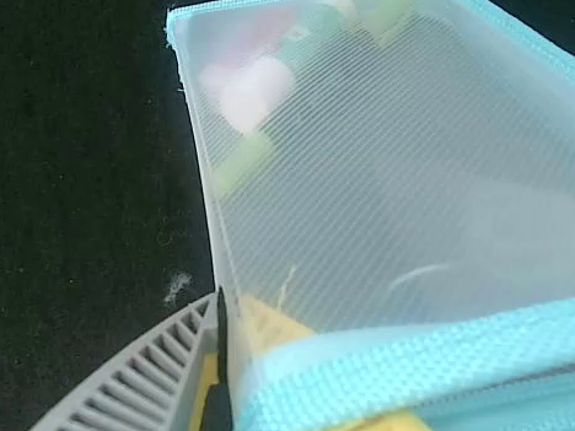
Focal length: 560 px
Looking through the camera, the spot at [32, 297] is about 255 millimeters away.
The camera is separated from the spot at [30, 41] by 259 millimeters.
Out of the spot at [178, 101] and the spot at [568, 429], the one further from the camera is the spot at [178, 101].
